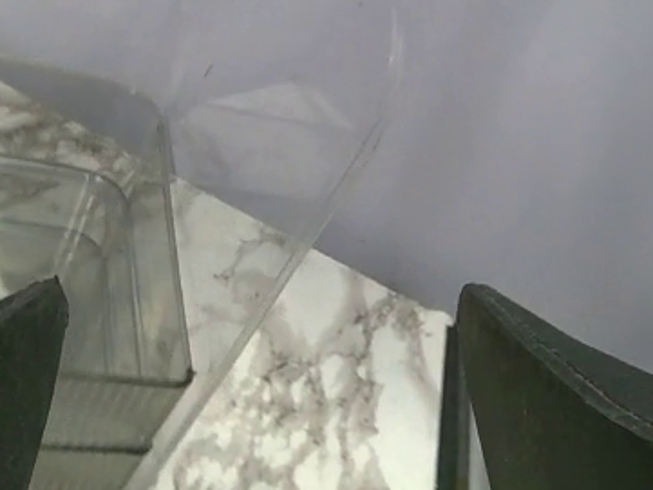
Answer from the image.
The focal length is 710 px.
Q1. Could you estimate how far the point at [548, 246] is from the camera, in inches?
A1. 24.8 in.

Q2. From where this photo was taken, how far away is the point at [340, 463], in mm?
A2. 483 mm.

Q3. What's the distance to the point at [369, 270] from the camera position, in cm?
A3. 65.5 cm.

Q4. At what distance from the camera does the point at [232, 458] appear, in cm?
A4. 44.5 cm.

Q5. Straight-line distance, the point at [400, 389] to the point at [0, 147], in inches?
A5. 14.2 in.

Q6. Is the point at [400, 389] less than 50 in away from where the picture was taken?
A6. Yep.

